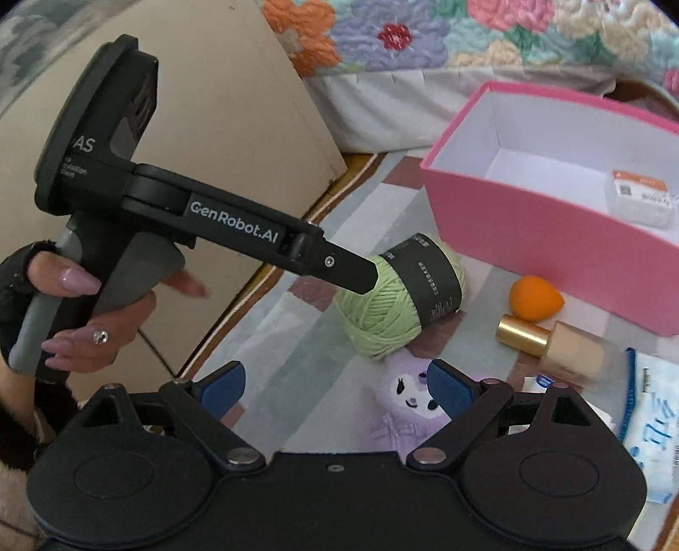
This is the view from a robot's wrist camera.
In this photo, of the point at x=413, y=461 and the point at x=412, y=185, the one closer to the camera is the point at x=413, y=461.
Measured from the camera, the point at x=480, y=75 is 0.322m away.
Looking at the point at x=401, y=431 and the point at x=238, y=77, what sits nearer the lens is the point at x=401, y=431.
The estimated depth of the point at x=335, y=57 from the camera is 0.368m.
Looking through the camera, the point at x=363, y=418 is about 0.262m away.
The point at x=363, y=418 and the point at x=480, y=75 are 0.447m apart.
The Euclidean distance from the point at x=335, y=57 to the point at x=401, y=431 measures 0.477m.
